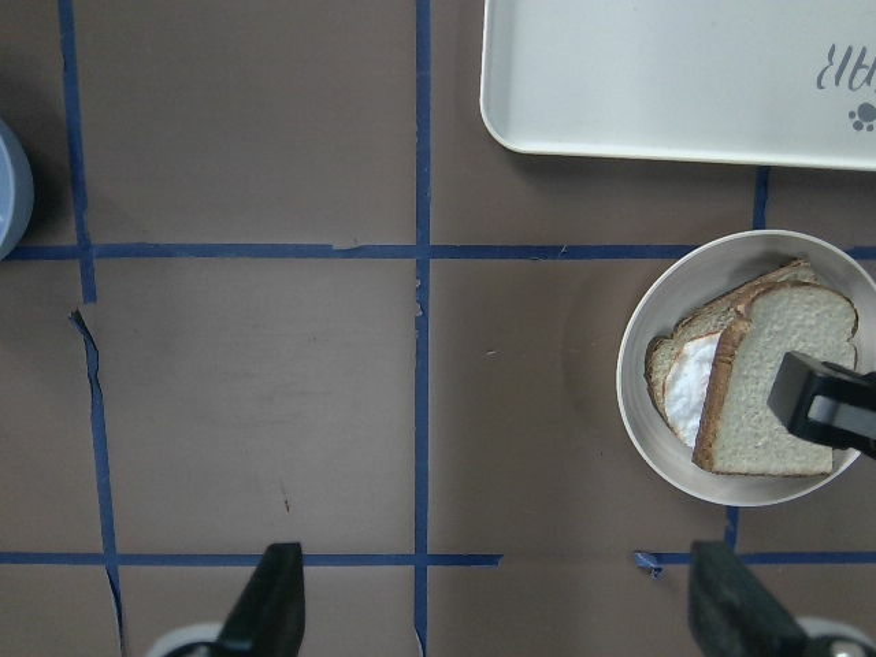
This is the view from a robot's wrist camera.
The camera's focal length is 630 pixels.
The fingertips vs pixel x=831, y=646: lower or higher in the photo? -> higher
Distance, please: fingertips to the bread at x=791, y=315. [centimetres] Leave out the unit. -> 35.3
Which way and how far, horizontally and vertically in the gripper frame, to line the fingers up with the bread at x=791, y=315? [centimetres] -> 22.0 to the right, then 3.8 up
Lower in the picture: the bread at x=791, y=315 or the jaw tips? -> the jaw tips
